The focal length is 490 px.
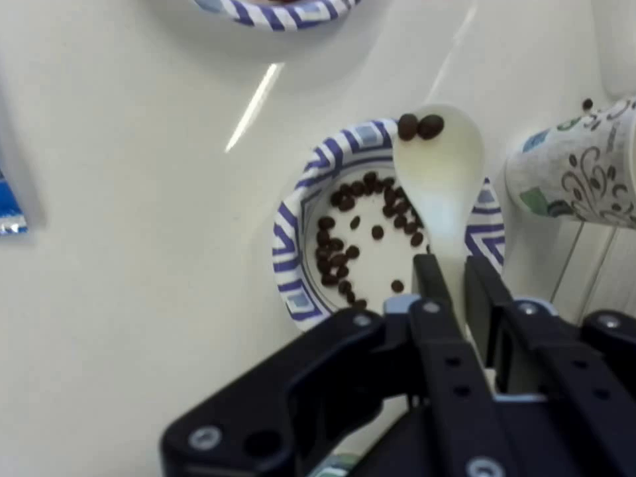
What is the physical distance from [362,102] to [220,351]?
6.96 inches

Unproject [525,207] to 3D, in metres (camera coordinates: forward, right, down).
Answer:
(0.341, 0.151, -0.023)

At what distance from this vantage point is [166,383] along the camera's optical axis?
0.929 ft

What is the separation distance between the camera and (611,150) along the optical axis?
24.3cm

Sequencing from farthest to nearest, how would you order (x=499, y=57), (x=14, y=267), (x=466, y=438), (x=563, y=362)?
(x=499, y=57), (x=14, y=267), (x=563, y=362), (x=466, y=438)

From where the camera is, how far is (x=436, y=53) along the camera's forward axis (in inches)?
12.82

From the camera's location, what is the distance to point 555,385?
0.089m

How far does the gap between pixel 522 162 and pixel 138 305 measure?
26.0 cm

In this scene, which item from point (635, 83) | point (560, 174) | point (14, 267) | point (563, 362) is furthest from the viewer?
point (635, 83)

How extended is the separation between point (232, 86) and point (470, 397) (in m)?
0.245

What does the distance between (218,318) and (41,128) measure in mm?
135

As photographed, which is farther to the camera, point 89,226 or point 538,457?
point 89,226

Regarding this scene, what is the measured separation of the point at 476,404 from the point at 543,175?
25.9 cm

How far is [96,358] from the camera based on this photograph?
273 mm

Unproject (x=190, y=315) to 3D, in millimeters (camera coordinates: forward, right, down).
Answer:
(285, -72, 44)

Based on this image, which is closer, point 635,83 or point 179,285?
point 179,285

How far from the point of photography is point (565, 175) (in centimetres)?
28.2

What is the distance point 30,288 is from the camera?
0.866 feet

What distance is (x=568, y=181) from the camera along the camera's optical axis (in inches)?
11.02

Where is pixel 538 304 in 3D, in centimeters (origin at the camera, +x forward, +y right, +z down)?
(12.6, 5.9, 1.8)

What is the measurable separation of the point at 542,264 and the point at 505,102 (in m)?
0.125

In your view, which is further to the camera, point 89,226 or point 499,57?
point 499,57

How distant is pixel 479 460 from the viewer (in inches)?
2.71
